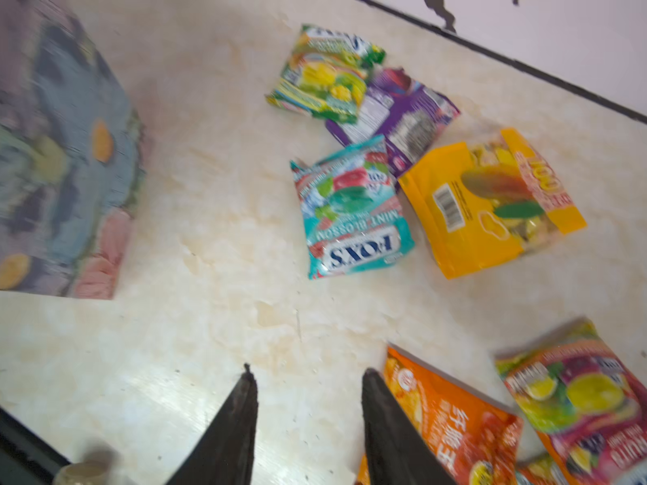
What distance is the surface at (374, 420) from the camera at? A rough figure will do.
It's about 8 cm away.
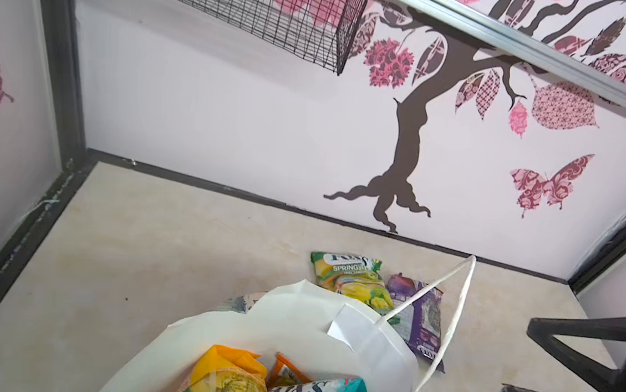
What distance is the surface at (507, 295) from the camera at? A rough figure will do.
It's about 79 cm away.
